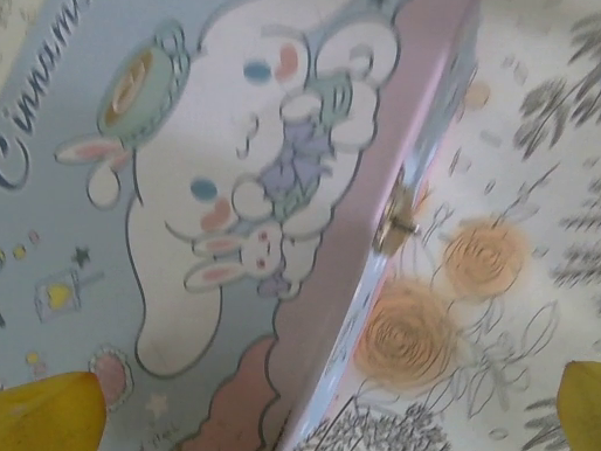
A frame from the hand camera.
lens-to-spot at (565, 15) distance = 172 millimetres
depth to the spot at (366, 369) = 173 millimetres
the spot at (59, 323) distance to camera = 127 millimetres
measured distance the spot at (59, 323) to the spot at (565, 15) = 207 millimetres
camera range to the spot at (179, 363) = 114 millimetres
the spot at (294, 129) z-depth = 116 millimetres
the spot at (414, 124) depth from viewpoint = 107 millimetres
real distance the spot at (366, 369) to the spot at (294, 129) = 102 millimetres
